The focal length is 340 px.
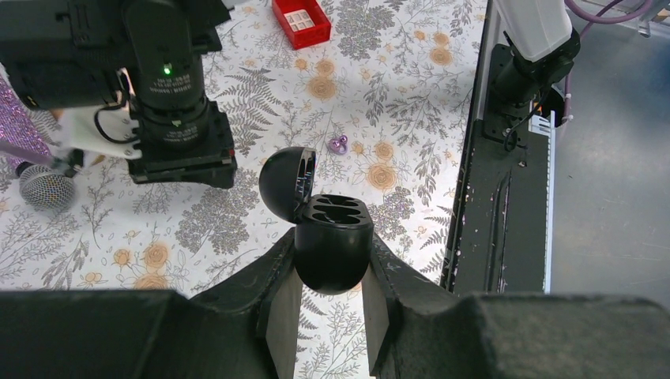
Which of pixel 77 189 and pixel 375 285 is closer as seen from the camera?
pixel 375 285

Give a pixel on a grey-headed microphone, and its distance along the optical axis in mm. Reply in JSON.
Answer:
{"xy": [43, 186], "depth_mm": 386}

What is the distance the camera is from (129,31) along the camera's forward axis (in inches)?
8.00

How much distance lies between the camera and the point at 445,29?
0.61 metres

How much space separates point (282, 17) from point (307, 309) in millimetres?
450

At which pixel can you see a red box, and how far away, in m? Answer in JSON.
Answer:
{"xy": [302, 20], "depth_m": 0.578}

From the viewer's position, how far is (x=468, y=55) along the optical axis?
59.0 centimetres

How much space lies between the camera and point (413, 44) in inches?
23.06

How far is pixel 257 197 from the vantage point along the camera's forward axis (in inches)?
17.88

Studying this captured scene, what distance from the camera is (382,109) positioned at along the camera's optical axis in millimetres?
527

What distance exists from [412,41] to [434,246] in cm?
36.2

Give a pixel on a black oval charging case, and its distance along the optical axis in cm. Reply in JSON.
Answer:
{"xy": [334, 240], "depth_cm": 9.4}

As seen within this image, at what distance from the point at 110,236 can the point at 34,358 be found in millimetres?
461

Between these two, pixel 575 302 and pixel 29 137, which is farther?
pixel 29 137

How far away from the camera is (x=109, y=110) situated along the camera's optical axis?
295 millimetres

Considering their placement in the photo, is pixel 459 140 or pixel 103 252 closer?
pixel 103 252

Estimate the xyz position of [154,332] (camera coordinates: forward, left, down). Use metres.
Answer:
(0.032, 0.017, 0.013)

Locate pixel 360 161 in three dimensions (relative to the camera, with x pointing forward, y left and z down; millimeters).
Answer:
(489, -34, -45)

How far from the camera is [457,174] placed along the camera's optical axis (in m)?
0.50

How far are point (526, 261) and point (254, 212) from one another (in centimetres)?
37.0
